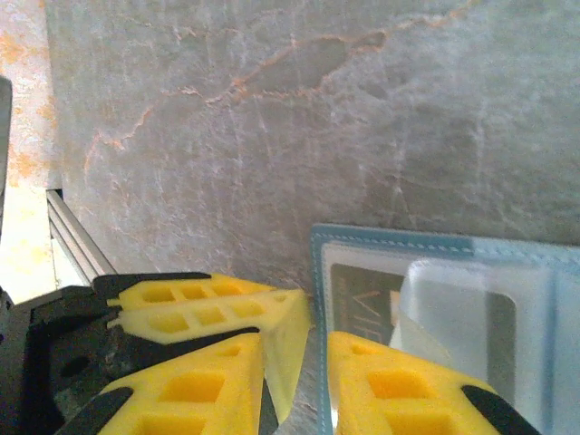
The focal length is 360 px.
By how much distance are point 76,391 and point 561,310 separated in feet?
0.36

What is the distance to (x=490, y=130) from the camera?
0.09 m

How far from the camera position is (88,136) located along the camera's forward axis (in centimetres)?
31.6

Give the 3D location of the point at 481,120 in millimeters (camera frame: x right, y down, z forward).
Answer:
(46, -23, 86)

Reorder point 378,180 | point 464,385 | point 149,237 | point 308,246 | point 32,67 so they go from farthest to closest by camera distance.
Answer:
1. point 32,67
2. point 149,237
3. point 308,246
4. point 378,180
5. point 464,385

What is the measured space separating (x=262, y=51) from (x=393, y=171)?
0.240 ft

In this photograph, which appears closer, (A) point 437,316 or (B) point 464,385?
(B) point 464,385

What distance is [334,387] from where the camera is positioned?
0.261 ft

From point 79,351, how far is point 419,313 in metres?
0.09

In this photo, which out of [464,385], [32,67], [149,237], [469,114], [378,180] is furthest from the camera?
[32,67]

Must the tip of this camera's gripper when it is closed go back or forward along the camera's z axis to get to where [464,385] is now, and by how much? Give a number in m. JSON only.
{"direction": "back", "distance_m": 0.030}

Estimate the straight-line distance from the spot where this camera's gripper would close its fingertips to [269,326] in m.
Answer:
0.01

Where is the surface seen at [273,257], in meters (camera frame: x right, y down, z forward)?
(-0.009, 0.019, 0.155)

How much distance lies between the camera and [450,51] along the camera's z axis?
8.9 centimetres

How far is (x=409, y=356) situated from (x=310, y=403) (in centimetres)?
9.7

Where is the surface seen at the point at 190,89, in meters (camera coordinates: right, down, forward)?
(-0.052, -0.064, 0.179)

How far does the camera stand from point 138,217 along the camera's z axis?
262mm

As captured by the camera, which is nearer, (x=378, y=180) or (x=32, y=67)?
(x=378, y=180)

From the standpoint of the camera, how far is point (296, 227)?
14.0 centimetres

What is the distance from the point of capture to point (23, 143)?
1.496ft

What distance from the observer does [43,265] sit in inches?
21.19

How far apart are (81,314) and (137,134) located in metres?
0.17

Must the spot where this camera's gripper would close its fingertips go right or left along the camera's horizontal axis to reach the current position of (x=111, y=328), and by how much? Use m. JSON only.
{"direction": "left", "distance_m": 0.046}

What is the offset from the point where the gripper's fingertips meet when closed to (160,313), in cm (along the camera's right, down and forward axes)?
(-3.7, -0.8, 0.5)

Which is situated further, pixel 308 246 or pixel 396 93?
pixel 308 246

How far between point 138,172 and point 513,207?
0.23m

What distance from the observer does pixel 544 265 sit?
0.265ft
